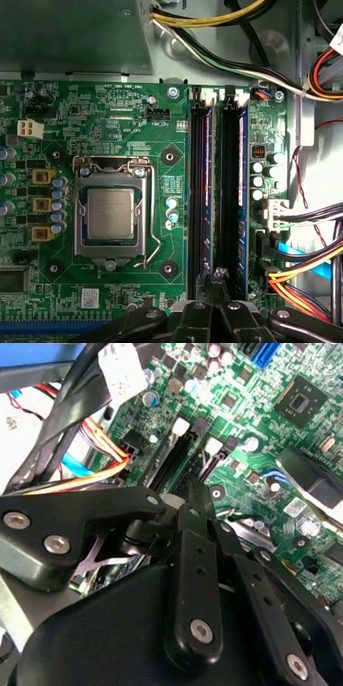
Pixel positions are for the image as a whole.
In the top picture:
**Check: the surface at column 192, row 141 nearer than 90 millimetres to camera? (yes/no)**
No

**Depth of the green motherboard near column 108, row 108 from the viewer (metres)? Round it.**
Estimated at 0.19 metres.

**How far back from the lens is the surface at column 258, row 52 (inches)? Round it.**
Estimated at 8 inches.

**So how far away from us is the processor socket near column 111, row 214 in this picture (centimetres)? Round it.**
It's about 19 centimetres away.

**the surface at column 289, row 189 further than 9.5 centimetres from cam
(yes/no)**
Yes

